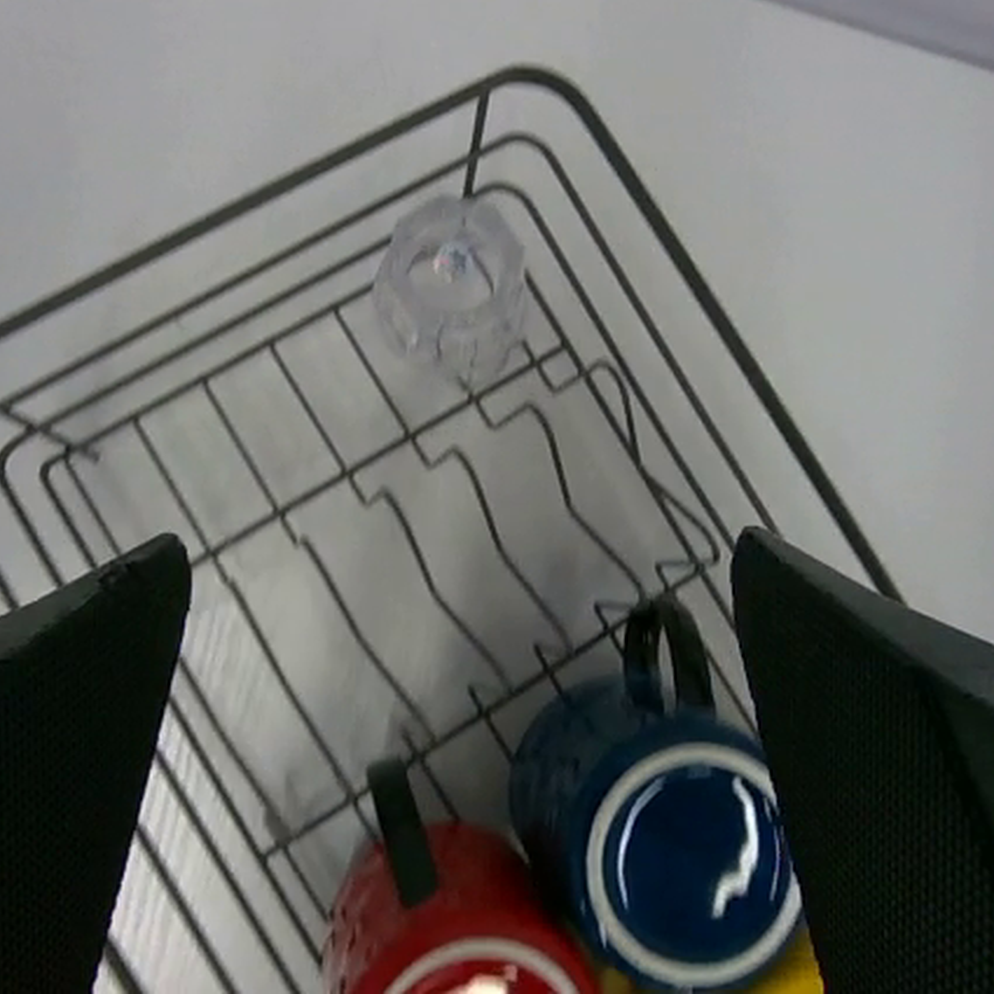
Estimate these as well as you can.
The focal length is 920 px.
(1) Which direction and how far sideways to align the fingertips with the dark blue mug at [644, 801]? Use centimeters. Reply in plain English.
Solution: In the left-right direction, the dark blue mug at [644, 801] is displaced from the claw by 5.7 cm right.
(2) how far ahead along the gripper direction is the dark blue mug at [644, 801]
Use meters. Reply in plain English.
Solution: Projected onto the approach axis, the distance from the fingertips to the dark blue mug at [644, 801] comes to 0.011 m.
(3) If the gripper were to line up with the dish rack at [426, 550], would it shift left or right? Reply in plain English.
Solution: In the photo, the dish rack at [426, 550] is found to the left of the gripper.
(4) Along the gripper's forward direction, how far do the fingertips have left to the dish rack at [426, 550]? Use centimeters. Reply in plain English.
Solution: Only counting the approach direction, the dish rack at [426, 550] is forward of the fingertip plane by 12.3 cm.
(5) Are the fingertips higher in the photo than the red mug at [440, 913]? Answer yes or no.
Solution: Yes.
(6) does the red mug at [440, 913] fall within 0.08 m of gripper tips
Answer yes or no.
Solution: no
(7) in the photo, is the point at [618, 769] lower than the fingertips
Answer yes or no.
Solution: Yes.
